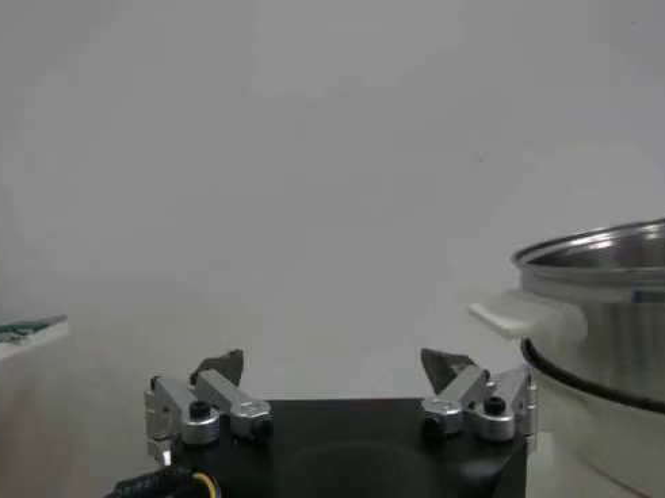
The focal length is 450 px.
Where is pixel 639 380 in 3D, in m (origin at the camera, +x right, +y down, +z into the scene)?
(0.157, 0.067, 0.232)

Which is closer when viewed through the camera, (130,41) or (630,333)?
(630,333)

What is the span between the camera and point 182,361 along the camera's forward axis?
656 millimetres

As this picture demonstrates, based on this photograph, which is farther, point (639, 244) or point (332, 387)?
point (332, 387)

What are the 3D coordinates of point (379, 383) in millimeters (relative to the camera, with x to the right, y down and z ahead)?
(67, 194, 643)

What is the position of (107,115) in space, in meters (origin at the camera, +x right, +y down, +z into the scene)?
(-0.335, -0.198, 0.643)

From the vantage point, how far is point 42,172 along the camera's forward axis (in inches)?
25.72

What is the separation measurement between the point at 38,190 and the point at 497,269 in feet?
2.258

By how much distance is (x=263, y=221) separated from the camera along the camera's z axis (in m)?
0.638

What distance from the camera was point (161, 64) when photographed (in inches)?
24.99

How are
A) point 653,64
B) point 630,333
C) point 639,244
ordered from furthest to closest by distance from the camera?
point 653,64, point 639,244, point 630,333

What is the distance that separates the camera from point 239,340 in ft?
2.131

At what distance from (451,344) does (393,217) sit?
0.648ft

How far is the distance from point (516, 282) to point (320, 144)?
1.090ft

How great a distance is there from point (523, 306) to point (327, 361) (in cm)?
40.1

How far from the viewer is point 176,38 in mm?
632

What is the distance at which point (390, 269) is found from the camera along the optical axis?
63.3cm

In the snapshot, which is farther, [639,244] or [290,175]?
[290,175]

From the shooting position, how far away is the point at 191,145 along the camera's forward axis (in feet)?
2.094

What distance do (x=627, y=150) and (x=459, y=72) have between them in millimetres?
245

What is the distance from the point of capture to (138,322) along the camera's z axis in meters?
0.656

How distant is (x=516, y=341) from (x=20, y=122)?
2.623ft

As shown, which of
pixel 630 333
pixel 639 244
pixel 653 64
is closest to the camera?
pixel 630 333
